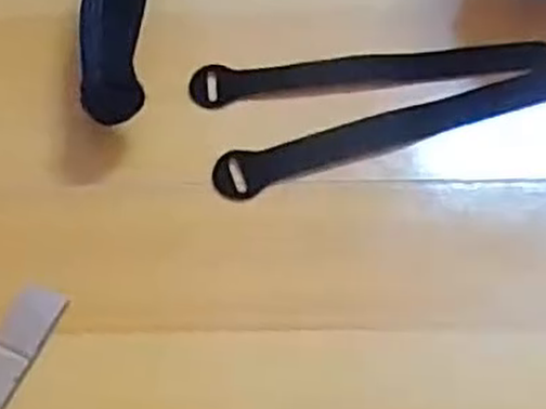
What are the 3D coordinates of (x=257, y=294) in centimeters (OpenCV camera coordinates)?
(-0.8, 4.6, 42.2)

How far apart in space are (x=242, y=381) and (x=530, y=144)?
0.624 ft

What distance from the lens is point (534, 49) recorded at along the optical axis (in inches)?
18.19

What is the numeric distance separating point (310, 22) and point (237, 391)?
21.4cm

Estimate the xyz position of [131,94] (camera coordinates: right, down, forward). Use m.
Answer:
(-0.072, -0.056, 0.419)

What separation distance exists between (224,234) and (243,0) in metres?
0.15

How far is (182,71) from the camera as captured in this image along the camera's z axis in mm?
451

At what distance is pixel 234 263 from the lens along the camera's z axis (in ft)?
1.38

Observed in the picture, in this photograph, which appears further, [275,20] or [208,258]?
[275,20]

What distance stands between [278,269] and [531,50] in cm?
18.6

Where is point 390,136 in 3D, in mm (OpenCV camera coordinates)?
(62, -36, 439)

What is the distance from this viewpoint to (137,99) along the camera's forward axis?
42.1 cm

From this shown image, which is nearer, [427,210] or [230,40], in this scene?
[427,210]

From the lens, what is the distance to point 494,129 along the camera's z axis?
43.7 centimetres

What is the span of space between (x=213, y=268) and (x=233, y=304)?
0.067 feet

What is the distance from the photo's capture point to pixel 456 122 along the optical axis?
440 millimetres

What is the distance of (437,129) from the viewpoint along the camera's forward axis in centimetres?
44.0

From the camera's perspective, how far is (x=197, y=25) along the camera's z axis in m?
0.47

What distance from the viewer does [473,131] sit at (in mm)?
437

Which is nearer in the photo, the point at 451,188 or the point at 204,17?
the point at 451,188

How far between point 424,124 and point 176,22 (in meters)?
0.15
